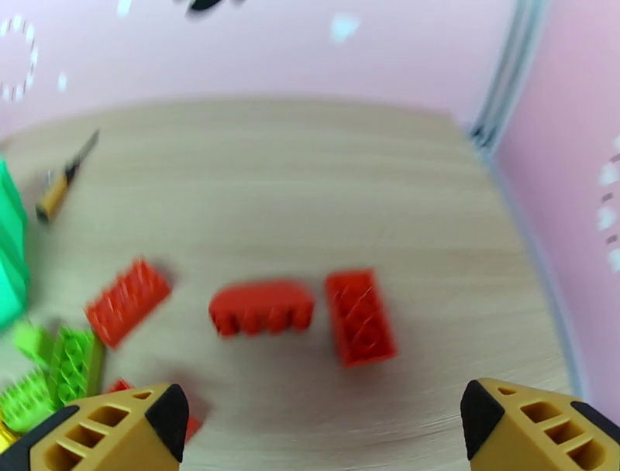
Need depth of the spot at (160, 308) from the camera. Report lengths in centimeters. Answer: 20.8
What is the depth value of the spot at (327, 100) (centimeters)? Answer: 41.4
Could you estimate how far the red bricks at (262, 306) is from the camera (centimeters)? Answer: 18.5
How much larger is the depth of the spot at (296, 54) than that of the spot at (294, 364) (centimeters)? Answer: 17.8
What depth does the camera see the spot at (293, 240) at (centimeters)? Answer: 25.7
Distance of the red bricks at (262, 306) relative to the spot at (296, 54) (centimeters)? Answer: 34.0
